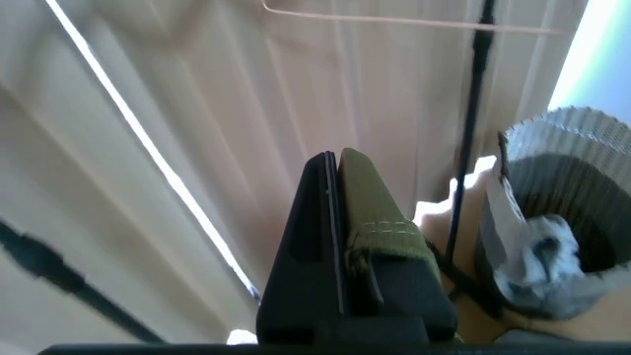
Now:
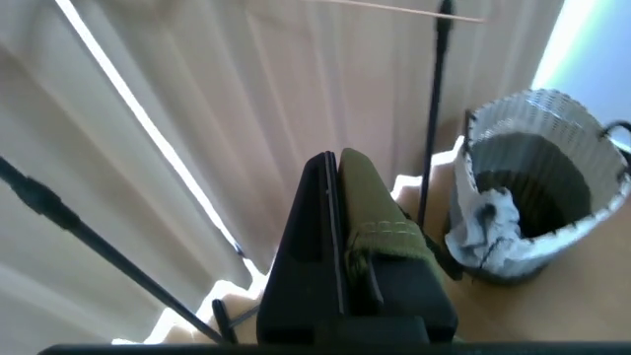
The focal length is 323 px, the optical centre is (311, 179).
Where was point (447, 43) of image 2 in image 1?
[485, 62]
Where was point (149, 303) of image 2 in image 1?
out of view
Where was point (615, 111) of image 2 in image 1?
out of view
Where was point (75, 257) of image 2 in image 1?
[74, 314]
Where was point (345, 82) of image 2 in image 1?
[368, 107]
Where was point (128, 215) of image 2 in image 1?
[135, 262]
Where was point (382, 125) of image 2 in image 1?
[404, 151]
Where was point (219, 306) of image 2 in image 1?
out of view
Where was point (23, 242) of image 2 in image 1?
[14, 301]
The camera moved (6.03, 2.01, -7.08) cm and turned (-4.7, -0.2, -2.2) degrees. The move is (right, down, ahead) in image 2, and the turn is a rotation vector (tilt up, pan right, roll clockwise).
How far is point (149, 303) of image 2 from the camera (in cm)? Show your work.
Match in image 1: out of view, so can't triangulate
Estimated depth ≈ 102.4 cm
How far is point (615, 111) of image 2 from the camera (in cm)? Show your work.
Match in image 1: out of view, so can't triangulate
Estimated depth ≈ 114.5 cm
